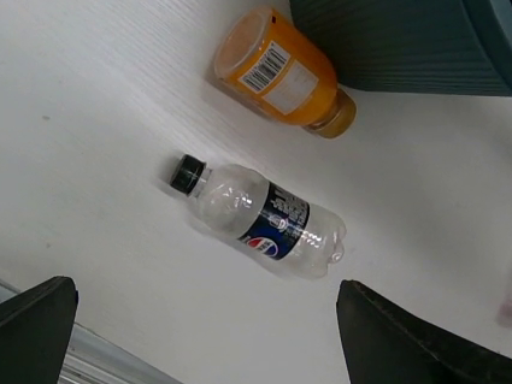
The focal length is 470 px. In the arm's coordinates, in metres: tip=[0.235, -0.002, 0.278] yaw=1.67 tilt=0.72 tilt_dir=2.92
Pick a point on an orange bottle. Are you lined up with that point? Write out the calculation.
Orange bottle: at (266, 59)
Going straight down, the gripper lands at: (133, 190)
Offset right in the image ≈ 0.090 m
Offset up in the image ≈ 0.100 m
Image right, in the arm's axes = (cos(yaw), sin(yaw)) = (cos(1.67), sin(1.67)) = (-0.099, 0.995)
Image up, in the arm's axes = (-sin(yaw), cos(yaw)) = (-0.995, -0.099)
Move = offset right × image right + offset up × image up = 0.090 × (-0.099, 0.995) + 0.100 × (-0.995, -0.099) = (-0.108, 0.080) m
Goal = tip + move = (0.235, -0.002) + (-0.108, 0.080) = (0.127, 0.078) m
Length of the move = √((-0.108)² + 0.080²) = 0.134 m
Lined up (within 0.02 m)? 0.134 ≥ 0.02, so no
